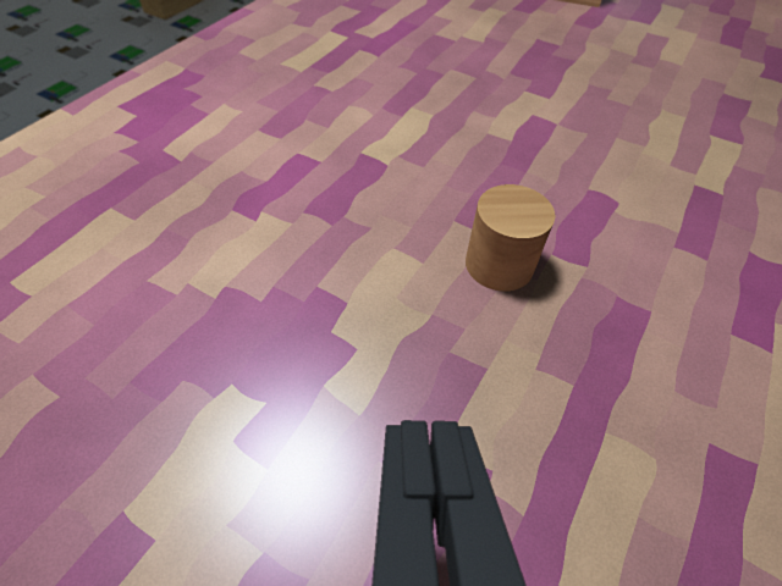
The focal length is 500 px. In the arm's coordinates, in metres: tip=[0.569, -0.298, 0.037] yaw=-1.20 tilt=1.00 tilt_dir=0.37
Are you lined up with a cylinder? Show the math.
Cylinder: pixel (508, 236)
Going straight down, the gripper lands at: (415, 498)
Gap right in the image: about 0.030 m
Gap up in the image: about 0.073 m
Image right, in the arm's axes = (cos(yaw), sin(yaw)) = (cos(-1.20), sin(-1.20)) = (0.362, -0.932)
Image up, in the arm's axes = (-sin(yaw), cos(yaw)) = (0.932, 0.362)
Move = gap right * image right + gap up * image up = 0.030 * (0.362, -0.932) + 0.073 * (0.932, 0.362) = (0.079, -0.002) m
New position = tip + move = (0.569, -0.298) + (0.079, -0.002) = (0.648, -0.300) m
Distance to move = sqrt(0.079^2 + (-0.002)^2) = 0.079 m
Lined up (within 0.02 m)? 0.079 >= 0.02, so no
